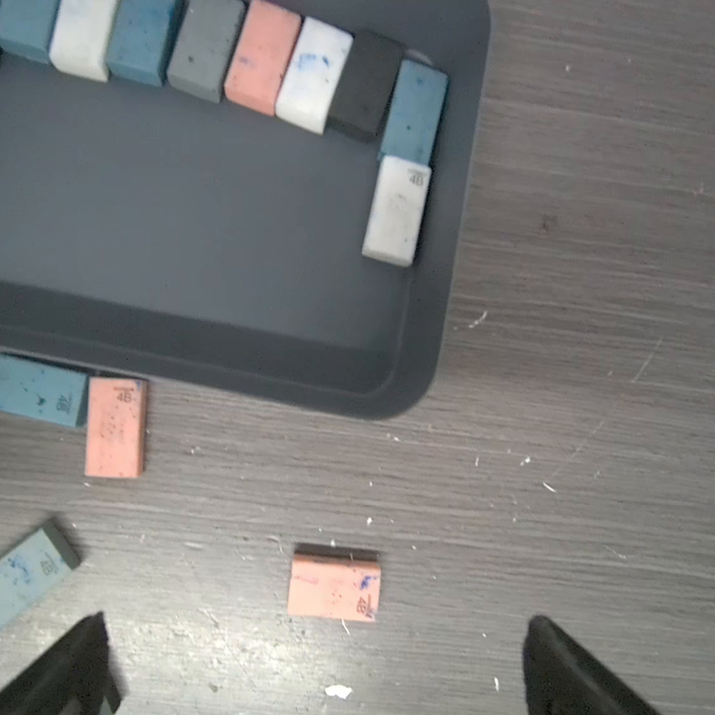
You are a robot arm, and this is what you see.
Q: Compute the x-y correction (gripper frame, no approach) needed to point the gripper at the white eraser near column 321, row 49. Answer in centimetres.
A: Go 0.5 centimetres to the left and 13.1 centimetres up.
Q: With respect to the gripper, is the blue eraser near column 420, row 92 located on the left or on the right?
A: Confirmed: right.
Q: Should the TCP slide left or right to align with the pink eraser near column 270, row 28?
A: Hmm, left.
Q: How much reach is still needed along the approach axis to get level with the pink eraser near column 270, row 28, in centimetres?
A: Estimated 19.4 centimetres.
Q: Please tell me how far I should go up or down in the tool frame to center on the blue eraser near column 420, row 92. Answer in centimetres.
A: The gripper's vertical error to the blue eraser near column 420, row 92, expressed in its own frame, is 11.4 centimetres up.
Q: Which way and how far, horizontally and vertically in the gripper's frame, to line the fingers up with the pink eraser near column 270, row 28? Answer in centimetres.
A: The alignment correction needed for the pink eraser near column 270, row 28 in the end effector's frame is 3.0 centimetres to the left and 13.9 centimetres up.
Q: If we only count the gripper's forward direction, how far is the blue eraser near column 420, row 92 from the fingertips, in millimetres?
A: Approx. 186 millimetres.
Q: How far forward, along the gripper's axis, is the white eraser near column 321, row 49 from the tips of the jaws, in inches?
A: Close to 7.5 inches.
